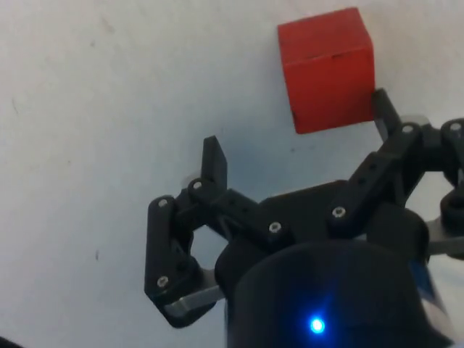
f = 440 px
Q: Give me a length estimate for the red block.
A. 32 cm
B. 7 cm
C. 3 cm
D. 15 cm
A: B.
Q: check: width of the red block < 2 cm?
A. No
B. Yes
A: A.
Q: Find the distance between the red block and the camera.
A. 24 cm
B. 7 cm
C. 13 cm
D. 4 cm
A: A.
